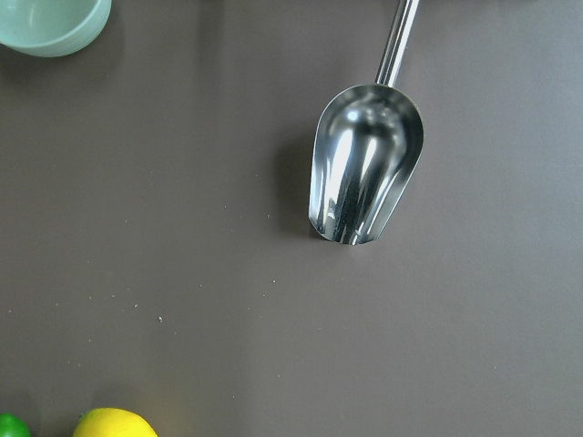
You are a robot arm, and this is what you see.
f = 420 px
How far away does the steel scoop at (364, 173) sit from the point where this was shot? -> roughly 39.5 cm
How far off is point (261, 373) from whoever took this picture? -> roughly 39.1 cm
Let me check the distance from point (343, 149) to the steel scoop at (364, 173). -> roughly 3.0 cm
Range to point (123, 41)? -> roughly 44.2 cm
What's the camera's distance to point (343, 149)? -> roughly 39.6 cm
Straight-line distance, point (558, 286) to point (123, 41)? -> roughly 49.9 cm
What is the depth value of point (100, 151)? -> roughly 42.5 cm
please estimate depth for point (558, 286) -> roughly 39.7 cm
